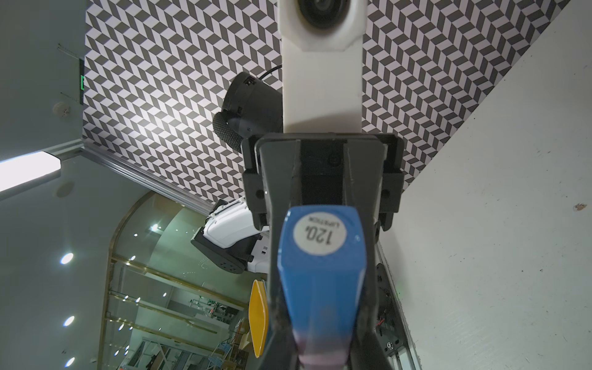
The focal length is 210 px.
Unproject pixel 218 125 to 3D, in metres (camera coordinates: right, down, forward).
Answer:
(-0.088, -0.060, 0.196)

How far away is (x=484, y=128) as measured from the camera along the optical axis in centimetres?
45.1

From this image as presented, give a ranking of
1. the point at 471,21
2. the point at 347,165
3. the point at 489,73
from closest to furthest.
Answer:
the point at 347,165
the point at 471,21
the point at 489,73

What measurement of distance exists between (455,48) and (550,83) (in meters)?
0.190

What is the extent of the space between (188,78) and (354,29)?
570 mm

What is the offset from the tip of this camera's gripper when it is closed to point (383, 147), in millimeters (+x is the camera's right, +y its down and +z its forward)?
(32, -72, 10)

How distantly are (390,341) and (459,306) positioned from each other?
15.2 cm

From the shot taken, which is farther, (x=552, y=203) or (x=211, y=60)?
(x=211, y=60)

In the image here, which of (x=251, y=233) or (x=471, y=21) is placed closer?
(x=251, y=233)

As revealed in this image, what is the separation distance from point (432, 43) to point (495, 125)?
0.219 metres

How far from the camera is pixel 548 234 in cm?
28.2

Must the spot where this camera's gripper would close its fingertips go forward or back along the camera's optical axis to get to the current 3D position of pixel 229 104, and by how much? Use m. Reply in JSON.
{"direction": "forward", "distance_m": 0.093}

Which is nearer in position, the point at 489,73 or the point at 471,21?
the point at 471,21

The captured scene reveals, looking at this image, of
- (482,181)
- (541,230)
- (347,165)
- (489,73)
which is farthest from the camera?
(489,73)

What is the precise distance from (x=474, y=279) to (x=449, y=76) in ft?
1.424

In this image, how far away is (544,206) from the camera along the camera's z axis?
300 mm

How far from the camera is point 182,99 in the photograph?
53.9 centimetres

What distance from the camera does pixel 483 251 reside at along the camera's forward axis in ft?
1.134

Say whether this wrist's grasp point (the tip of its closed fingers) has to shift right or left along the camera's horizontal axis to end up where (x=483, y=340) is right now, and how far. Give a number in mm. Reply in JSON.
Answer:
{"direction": "right", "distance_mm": 240}

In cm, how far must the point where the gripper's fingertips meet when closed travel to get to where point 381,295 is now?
44.9

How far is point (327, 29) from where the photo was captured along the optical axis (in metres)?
0.091

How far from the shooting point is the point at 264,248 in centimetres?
41.5

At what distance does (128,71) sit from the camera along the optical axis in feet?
1.673

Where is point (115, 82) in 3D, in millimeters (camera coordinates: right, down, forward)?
(-495, -262, 523)

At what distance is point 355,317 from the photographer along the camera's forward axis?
0.060 m

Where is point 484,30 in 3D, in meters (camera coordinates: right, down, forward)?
(0.384, -0.339, 0.458)

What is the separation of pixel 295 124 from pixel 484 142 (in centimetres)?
49.3
